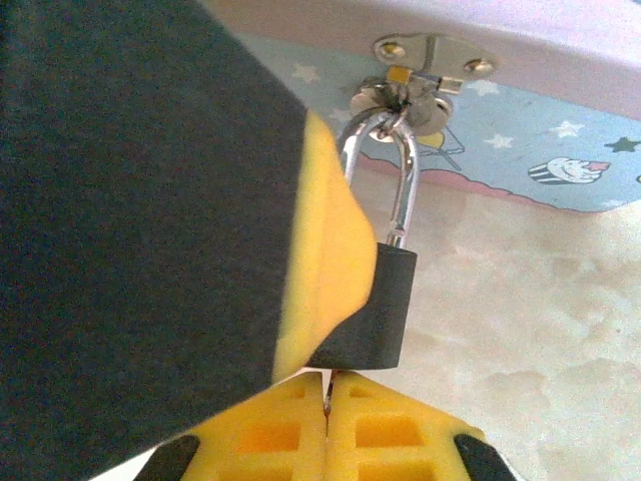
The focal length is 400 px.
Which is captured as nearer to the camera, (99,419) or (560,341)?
(99,419)

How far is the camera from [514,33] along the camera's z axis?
0.216ft

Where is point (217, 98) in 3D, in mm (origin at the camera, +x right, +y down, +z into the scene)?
(-10, -15, 39)

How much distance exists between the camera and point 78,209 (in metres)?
0.033

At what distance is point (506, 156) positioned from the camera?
0.359 ft

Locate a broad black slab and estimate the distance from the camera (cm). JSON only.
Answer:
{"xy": [130, 200], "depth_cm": 3.5}

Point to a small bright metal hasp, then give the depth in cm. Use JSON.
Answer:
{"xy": [426, 49], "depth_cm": 7.3}

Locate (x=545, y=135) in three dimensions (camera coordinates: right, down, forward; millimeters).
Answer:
(56, -27, 97)

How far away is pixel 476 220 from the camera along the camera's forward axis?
0.134 metres

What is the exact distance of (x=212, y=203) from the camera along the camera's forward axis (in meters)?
0.040

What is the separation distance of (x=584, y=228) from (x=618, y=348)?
4.1 cm

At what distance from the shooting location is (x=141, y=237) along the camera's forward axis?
0.118 feet

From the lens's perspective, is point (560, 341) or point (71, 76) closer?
point (71, 76)

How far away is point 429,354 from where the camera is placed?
125 millimetres

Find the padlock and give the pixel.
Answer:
(386, 312)

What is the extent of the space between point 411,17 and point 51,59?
2.24 inches

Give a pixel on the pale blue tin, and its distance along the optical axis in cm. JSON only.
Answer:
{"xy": [521, 130], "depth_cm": 9.6}

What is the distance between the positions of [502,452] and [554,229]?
2.95 inches

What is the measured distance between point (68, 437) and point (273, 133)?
3.4 cm

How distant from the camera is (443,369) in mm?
125

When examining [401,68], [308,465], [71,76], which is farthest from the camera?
[401,68]
